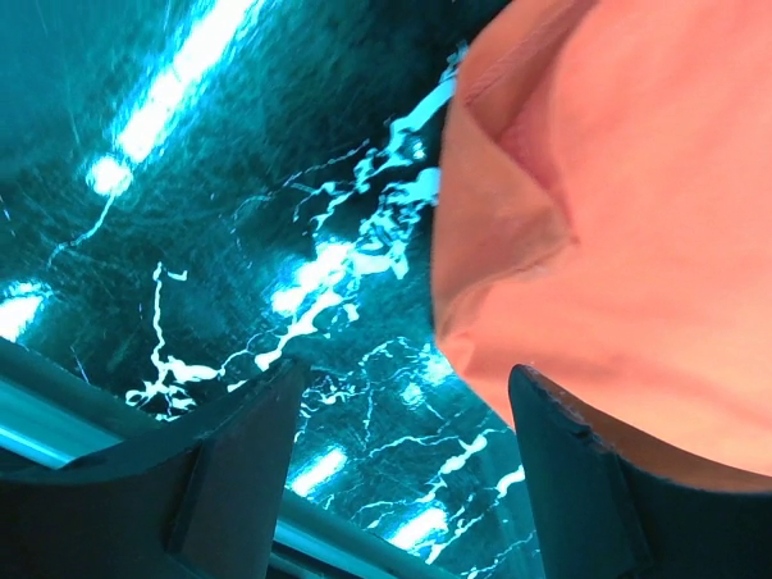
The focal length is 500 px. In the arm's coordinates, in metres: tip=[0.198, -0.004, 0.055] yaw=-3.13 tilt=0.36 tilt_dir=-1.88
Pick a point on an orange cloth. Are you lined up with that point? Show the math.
Orange cloth: at (627, 240)
Spot straight below the gripper: (391, 298)
Gap right in the picture ≈ 0.088 m
Gap up in the picture ≈ 0.023 m
Picture right, in the arm's axes = (cos(yaw), sin(yaw)) = (cos(-3.13), sin(-3.13)) = (-1.000, -0.012)
Picture up, in the arm's axes = (-sin(yaw), cos(yaw)) = (0.012, -1.000)
Move = gap right * picture right + gap up * picture up = 0.088 * (-1.000, -0.012) + 0.023 * (0.012, -1.000) = (-0.088, -0.024) m
Target = tip + move = (0.198, -0.004) + (-0.088, -0.024) = (0.110, -0.028) m
Length of the move = sqrt((-0.088)^2 + (-0.024)^2) = 0.091 m
Lined up (within 0.02 m)? 0.091 >= 0.02, so no
